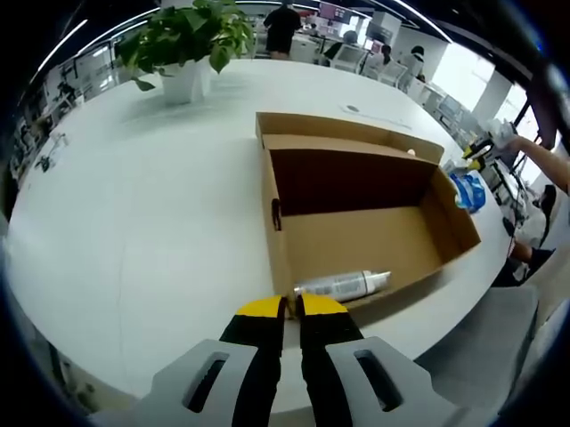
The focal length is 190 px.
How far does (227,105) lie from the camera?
391 mm

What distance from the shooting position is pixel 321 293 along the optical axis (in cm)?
16.9

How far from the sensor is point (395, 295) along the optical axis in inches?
8.11

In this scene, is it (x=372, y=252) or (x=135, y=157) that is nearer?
(x=372, y=252)

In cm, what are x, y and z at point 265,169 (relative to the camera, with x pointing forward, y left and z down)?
(17.9, 2.6, -4.1)

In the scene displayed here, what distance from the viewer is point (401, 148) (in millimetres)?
337

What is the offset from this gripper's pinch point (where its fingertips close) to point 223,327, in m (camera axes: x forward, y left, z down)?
(0.035, 0.069, 0.070)

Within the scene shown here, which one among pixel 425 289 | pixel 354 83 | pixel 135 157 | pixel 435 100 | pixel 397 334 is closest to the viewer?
pixel 397 334

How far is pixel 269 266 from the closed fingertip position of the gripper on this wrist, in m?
0.084

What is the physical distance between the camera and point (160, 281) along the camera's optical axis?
6.61 inches

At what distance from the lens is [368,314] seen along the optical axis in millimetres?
189

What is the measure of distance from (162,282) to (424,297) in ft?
1.154

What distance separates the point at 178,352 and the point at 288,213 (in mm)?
222

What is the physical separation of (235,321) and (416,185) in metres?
0.323

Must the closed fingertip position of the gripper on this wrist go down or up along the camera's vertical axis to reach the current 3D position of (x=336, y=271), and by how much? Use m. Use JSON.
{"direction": "down", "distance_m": 0.021}

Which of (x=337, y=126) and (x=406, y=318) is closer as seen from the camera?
(x=406, y=318)

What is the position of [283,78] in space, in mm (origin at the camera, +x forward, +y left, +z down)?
(558, 31, -481)

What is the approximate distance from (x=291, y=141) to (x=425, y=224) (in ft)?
0.924

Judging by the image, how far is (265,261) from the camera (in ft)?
0.681

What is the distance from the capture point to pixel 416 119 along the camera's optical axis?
61.7 centimetres

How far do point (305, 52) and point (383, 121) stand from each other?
2705 millimetres

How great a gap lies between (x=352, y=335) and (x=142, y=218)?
27.6cm

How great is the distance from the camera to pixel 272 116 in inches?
11.69

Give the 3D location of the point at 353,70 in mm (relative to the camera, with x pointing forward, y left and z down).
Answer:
(2094, -900, -2079)

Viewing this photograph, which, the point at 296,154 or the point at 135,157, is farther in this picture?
the point at 135,157

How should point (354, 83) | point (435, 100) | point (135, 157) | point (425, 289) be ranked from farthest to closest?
1. point (435, 100)
2. point (354, 83)
3. point (135, 157)
4. point (425, 289)

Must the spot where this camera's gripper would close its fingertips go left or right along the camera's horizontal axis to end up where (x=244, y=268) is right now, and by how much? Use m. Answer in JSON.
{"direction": "left", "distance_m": 0.051}
